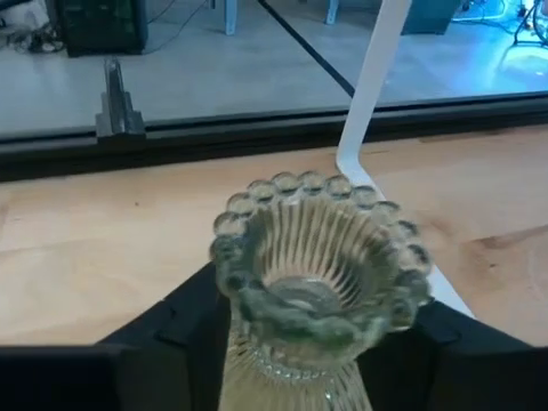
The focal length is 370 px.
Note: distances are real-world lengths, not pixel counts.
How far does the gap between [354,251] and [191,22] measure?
3.03 metres

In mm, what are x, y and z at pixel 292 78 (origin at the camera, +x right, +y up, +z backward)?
(110, 758, -2218)

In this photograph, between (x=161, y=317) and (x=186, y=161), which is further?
(x=186, y=161)

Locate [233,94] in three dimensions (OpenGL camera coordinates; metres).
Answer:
(-0.220, 0.598, -1.986)

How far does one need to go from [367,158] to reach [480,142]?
0.10m

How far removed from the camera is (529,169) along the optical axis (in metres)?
0.28

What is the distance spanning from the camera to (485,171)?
0.887ft

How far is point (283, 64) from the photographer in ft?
7.73

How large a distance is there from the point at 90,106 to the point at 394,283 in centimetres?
182.6

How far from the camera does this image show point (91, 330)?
0.15 meters

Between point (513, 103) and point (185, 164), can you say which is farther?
point (513, 103)

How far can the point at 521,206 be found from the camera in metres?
0.25

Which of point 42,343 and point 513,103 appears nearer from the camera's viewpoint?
point 42,343

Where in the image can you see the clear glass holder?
(315, 284)

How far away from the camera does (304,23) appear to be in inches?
116.60

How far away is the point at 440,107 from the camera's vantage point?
0.984 feet

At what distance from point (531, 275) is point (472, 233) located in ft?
0.12

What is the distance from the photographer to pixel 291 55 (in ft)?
8.13
